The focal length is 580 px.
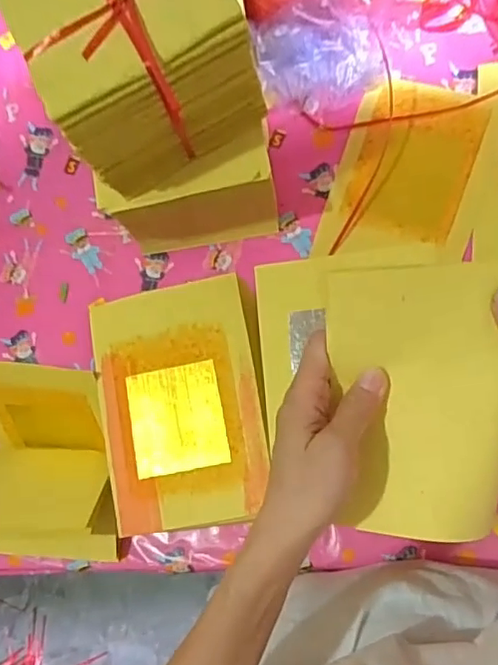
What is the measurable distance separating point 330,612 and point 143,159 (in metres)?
0.425

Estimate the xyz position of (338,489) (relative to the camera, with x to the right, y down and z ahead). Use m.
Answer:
(0.049, 0.086, 0.304)

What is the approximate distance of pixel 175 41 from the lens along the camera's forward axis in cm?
47.0

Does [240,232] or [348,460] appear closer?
[348,460]

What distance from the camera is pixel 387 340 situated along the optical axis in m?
0.351

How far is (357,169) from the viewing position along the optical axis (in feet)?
2.195

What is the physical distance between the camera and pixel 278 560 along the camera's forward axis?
12.05 inches

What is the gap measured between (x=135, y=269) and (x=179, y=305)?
0.133 m

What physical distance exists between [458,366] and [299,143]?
436 millimetres

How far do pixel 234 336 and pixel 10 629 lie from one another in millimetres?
1205

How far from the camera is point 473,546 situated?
0.539 metres

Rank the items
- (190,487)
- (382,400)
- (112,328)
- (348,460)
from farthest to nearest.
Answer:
1. (112,328)
2. (190,487)
3. (382,400)
4. (348,460)

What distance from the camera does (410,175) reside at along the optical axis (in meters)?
0.656

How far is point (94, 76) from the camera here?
1.556 ft

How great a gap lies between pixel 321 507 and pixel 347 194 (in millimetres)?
441

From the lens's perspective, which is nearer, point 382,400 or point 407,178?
point 382,400

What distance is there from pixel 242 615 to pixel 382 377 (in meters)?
0.160

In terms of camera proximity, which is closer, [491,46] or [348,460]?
[348,460]

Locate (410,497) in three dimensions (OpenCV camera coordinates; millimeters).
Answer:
(97, 98, 327)

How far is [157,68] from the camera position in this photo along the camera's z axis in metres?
0.459

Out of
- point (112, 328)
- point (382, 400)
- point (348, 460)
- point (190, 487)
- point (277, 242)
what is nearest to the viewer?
point (348, 460)

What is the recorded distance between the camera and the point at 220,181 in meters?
0.599

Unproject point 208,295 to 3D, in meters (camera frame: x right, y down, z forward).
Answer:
(-0.038, -0.032, 0.584)
